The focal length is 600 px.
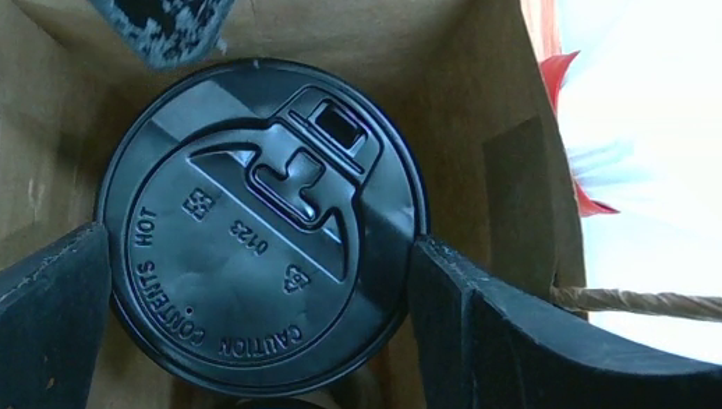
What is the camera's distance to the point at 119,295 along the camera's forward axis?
0.141m

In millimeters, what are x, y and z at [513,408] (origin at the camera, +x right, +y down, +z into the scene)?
(20, 26, 83)

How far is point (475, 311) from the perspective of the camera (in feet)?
0.326

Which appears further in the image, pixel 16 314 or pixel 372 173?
pixel 372 173

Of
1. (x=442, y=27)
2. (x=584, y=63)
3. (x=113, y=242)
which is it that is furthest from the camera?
(x=584, y=63)

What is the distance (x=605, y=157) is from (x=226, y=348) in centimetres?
25.6

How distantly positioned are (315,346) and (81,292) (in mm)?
56

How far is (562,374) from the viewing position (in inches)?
2.73

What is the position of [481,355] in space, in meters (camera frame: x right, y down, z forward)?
(0.018, 0.023, 0.096)

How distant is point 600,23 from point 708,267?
0.251 metres

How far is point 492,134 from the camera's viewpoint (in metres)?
0.168

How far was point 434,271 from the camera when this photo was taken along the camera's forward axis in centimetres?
12.3

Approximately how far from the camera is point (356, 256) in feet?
0.486

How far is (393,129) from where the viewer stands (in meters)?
0.148

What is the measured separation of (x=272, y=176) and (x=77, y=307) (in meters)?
0.055

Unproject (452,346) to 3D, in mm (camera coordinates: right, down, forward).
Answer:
(16, 25, 110)

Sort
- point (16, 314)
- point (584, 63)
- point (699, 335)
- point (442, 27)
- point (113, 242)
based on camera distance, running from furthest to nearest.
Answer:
point (699, 335) → point (584, 63) → point (442, 27) → point (113, 242) → point (16, 314)

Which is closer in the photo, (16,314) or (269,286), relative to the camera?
(16,314)

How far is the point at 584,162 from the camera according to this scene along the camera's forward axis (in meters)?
0.351

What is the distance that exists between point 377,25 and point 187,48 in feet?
0.278

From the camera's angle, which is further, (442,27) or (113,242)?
(442,27)

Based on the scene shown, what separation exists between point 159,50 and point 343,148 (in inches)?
2.34

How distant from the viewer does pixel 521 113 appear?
15.8 cm
